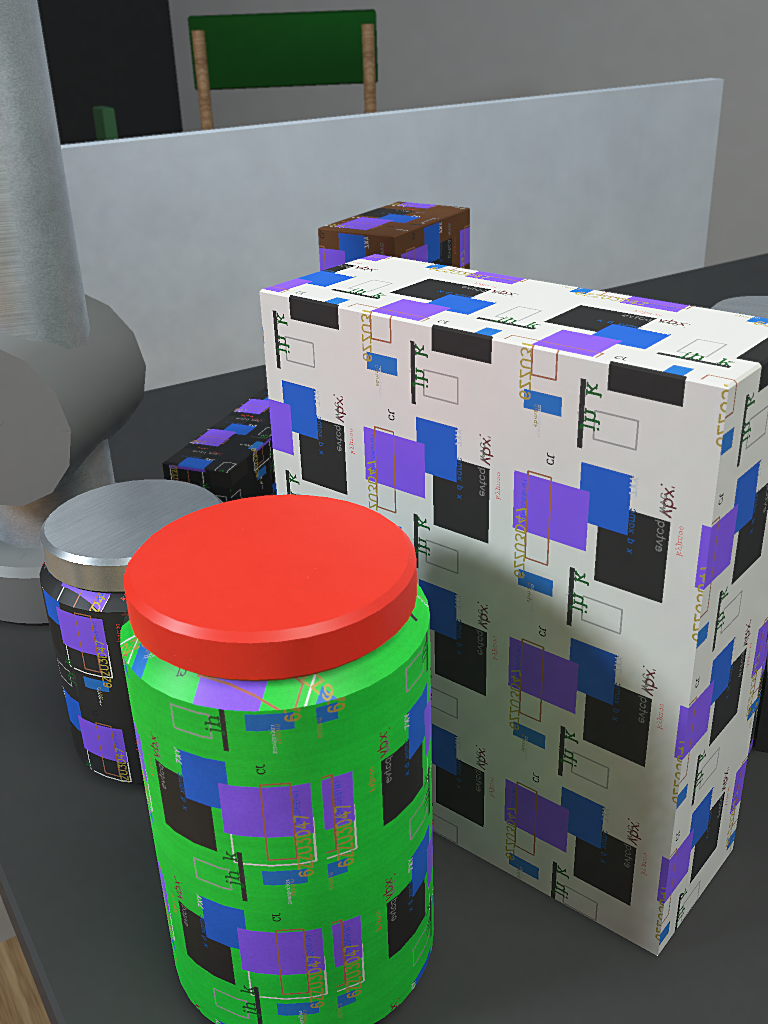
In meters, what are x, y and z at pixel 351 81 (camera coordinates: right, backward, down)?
(-0.075, -2.419, -0.992)

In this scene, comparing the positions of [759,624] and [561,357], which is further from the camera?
[759,624]

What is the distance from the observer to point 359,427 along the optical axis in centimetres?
35.0

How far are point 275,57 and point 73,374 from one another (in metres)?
2.107

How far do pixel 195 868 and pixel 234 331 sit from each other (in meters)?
0.768

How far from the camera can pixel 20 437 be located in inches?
19.82

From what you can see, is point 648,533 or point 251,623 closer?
point 251,623

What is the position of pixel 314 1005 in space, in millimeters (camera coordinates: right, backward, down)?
(-21, -313, 147)

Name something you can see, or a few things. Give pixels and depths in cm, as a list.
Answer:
- box (554,554): 31.6 cm

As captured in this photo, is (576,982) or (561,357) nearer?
(561,357)

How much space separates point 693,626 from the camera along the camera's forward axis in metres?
0.293

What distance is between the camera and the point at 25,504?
20.50 inches

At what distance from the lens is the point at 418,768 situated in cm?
30.3

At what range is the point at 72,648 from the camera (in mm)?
406

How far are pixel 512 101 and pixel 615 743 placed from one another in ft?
2.960

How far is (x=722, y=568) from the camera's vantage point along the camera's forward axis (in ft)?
0.967

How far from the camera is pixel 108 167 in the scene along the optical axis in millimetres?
888

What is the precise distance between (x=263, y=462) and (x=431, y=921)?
36.9 cm
